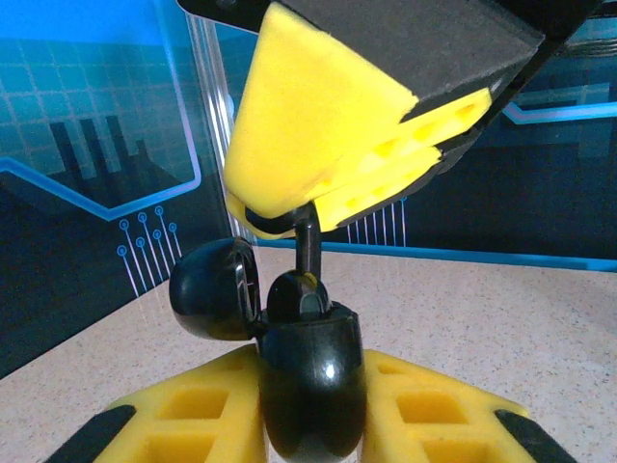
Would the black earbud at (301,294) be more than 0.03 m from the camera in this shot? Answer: yes
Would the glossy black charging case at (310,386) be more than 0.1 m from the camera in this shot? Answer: no
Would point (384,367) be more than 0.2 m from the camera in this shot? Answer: no
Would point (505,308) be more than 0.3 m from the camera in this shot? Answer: yes
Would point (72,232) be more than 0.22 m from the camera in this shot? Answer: yes
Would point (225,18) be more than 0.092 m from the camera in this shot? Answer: yes
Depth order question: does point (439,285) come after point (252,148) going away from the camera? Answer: yes
